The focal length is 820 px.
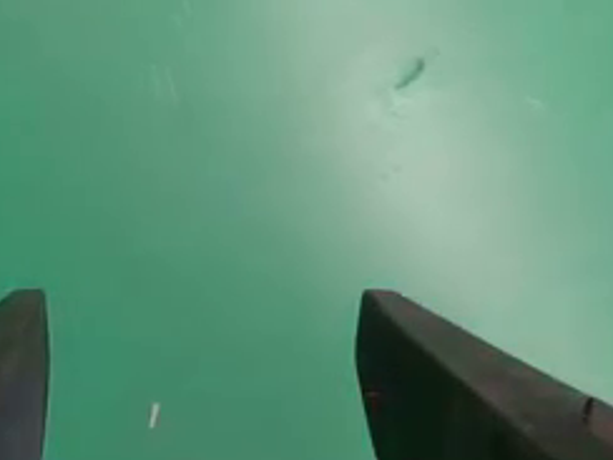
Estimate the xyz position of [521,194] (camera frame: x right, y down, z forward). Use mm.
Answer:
(56, -10, 239)

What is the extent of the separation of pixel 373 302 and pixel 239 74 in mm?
148

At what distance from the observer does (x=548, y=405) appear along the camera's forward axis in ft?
0.26

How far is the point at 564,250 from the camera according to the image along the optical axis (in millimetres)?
237

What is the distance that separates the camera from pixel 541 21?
24.5 centimetres

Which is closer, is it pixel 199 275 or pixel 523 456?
pixel 523 456

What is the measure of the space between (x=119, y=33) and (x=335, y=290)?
0.330 ft

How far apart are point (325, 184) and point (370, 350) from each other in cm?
13.5

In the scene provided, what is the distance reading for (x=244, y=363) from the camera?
0.763 ft

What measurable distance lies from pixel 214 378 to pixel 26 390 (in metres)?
0.15

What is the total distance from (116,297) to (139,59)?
0.238 feet

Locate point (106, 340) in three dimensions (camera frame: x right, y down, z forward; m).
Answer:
(-0.058, 0.032, 0.232)

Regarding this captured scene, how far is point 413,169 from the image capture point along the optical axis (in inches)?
9.43

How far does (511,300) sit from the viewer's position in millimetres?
235

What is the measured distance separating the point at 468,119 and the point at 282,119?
0.168 ft

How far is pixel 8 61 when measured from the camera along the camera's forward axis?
0.24 m

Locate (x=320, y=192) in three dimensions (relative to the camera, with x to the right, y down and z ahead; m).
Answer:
(0.003, -0.011, 0.238)

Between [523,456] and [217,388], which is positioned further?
[217,388]

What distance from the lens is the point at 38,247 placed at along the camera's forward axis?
235 millimetres

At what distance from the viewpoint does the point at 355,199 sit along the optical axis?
0.24 metres
